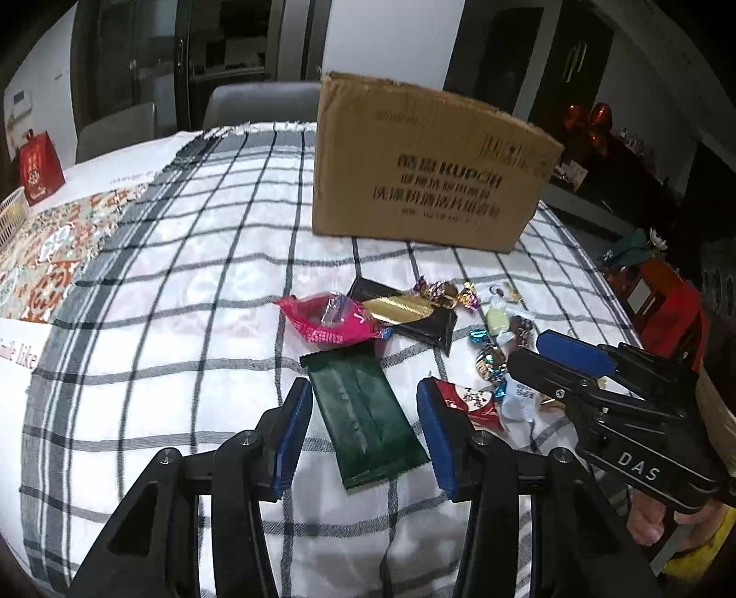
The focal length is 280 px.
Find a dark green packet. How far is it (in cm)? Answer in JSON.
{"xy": [376, 445], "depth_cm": 15.0}
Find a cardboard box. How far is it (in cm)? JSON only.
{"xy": [412, 163], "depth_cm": 21.1}
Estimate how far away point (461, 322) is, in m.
0.228
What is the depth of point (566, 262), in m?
0.332
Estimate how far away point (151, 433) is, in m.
0.131
